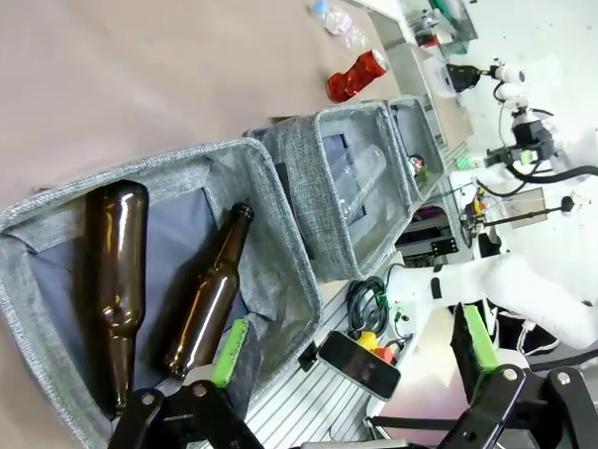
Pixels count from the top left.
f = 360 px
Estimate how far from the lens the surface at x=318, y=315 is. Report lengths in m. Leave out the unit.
0.395
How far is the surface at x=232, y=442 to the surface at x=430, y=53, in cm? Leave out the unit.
247.3
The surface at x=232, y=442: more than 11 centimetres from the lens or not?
No
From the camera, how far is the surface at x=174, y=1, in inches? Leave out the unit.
15.5
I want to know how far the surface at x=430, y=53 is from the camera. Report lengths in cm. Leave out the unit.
206.7
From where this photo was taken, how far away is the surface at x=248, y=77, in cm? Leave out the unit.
48.9
